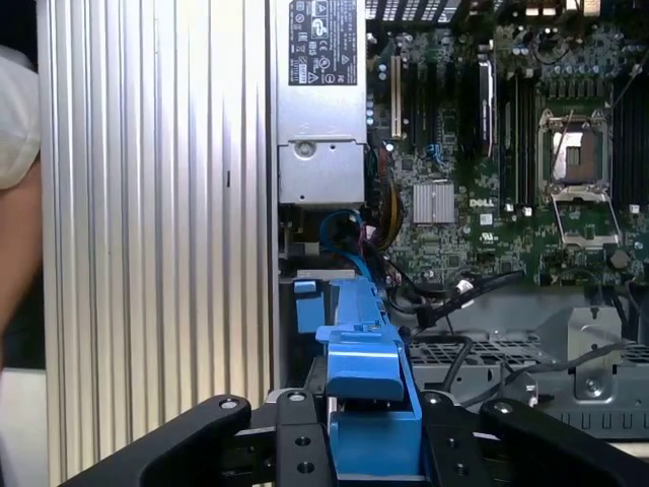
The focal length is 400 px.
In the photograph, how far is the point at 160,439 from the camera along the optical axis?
0.298 ft

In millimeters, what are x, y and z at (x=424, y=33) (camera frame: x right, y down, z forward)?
(107, -230, 427)

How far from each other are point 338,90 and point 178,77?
10.14 inches

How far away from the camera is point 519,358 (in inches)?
15.02

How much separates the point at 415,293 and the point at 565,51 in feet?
1.001

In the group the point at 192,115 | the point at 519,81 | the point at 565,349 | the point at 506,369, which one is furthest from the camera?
the point at 192,115

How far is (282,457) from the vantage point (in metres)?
0.084

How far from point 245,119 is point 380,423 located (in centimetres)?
41.9

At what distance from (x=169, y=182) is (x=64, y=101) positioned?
15.4cm

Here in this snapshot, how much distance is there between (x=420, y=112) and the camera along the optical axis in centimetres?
43.1

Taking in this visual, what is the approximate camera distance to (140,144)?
18.09 inches

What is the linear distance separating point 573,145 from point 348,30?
0.292 meters

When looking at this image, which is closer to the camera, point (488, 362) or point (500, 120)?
point (488, 362)

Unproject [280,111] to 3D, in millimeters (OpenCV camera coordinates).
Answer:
(-33, -99, 291)

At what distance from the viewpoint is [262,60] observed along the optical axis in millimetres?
458

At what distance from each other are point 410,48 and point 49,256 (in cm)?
47.2

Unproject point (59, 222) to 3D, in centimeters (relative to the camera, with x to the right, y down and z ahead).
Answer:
(-31.3, -3.0, 46.7)

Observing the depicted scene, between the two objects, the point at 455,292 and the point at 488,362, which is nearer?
the point at 488,362

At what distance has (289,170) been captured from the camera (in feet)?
0.965

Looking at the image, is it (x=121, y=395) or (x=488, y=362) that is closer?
(x=488, y=362)

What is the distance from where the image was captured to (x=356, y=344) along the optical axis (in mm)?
120

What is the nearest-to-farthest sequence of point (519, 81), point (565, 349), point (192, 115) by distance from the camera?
point (565, 349) → point (519, 81) → point (192, 115)

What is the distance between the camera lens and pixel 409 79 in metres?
0.426
